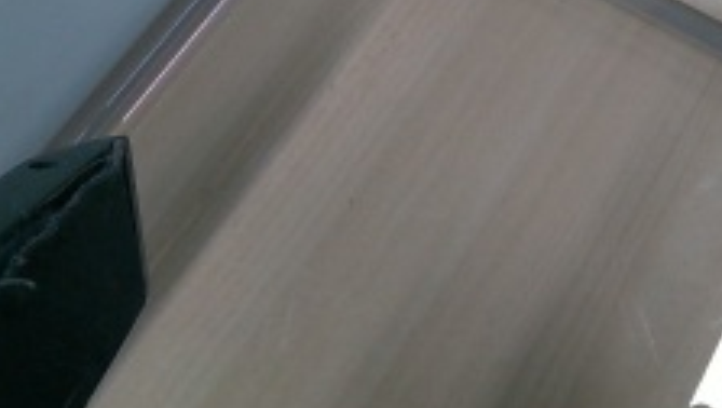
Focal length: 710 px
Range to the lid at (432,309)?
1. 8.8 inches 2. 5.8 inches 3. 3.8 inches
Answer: 2. 5.8 inches
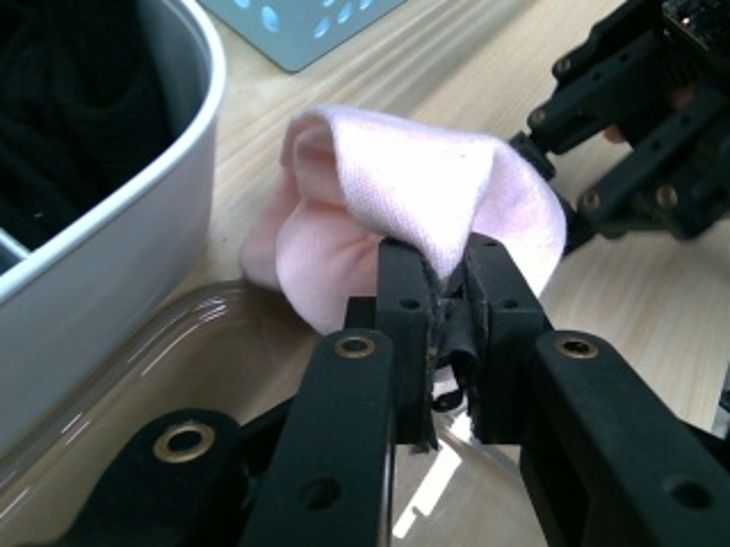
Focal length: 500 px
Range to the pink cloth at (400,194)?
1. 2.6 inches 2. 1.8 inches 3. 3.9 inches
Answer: 3. 3.9 inches
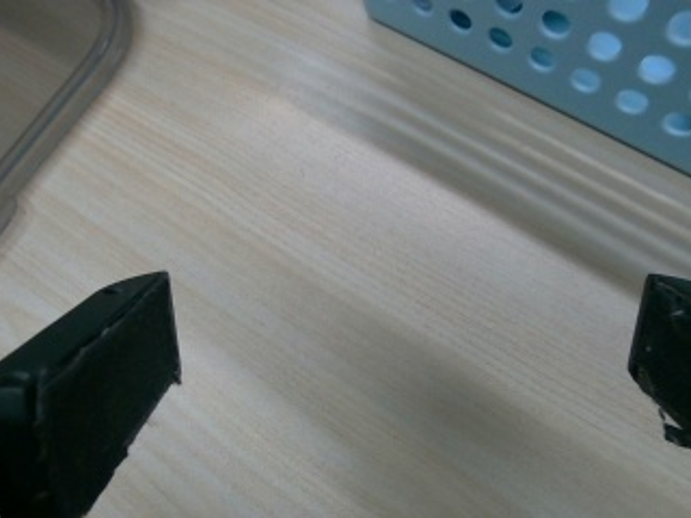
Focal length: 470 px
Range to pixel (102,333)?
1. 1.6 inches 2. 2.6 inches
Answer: 2. 2.6 inches
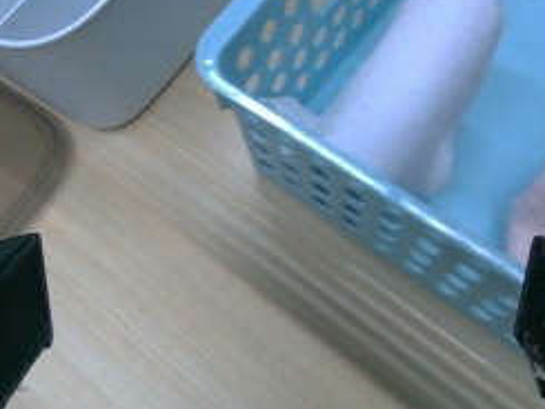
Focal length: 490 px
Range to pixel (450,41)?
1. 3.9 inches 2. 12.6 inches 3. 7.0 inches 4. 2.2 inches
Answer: 3. 7.0 inches
